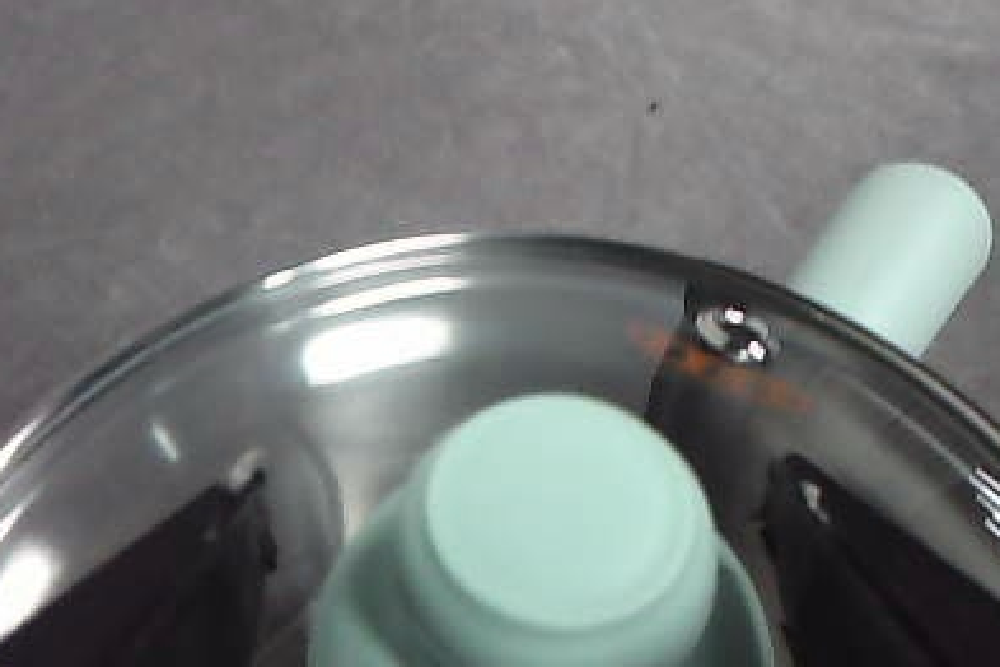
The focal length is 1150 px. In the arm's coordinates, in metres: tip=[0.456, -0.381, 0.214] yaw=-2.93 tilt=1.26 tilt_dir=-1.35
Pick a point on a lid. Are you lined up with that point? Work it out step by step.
Lid: at (324, 372)
Spot straight below the gripper: (530, 498)
Gap right in the picture ≈ -0.033 m
Gap up in the picture ≈ 0.051 m
Picture right, in the arm's axes = (cos(yaw), sin(yaw)) = (cos(-2.93), sin(-2.93)) = (-0.978, -0.210)
Picture up, in the arm's axes = (-sin(yaw), cos(yaw)) = (0.210, -0.978)
Move = gap right * picture right + gap up * picture up = -0.033 * (-0.978, -0.210) + 0.051 * (0.210, -0.978) = (0.043, -0.043) m
New position = tip + move = (0.456, -0.381) + (0.043, -0.043) = (0.499, -0.424) m
Length of the move = sqrt(0.043^2 + (-0.043)^2) = 0.061 m
Lined up (within 0.02 m)? 0.061 >= 0.02, so no
